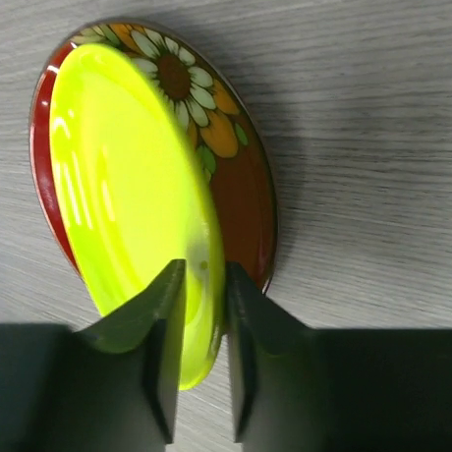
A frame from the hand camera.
Counting only the direction the gripper points, the red floral round plate located at (207, 107) is ahead of the jaw tips by 3.0 centimetres.
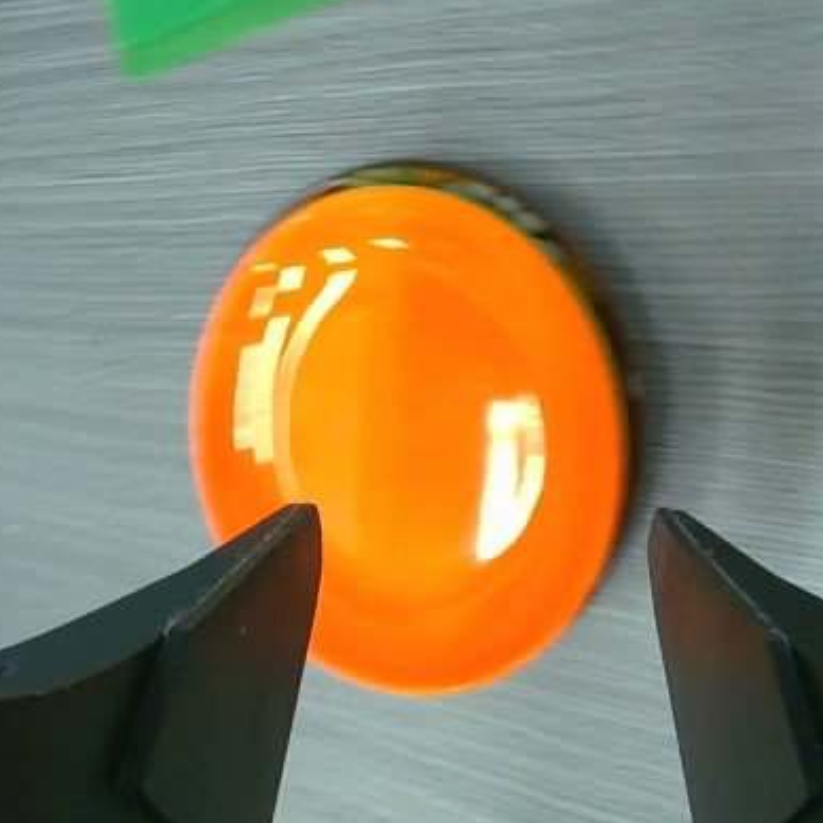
Counting only the direction the gripper points, the orange plate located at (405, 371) is ahead of the jaw tips by 9.6 centimetres.
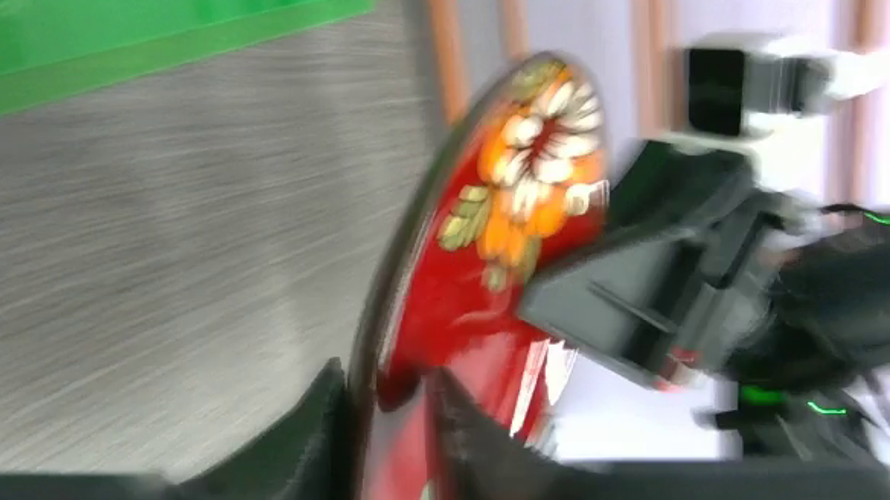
Counting only the direction the gripper points, the green plate located at (31, 17) is ahead of the jaw tips by 12.1 centimetres.
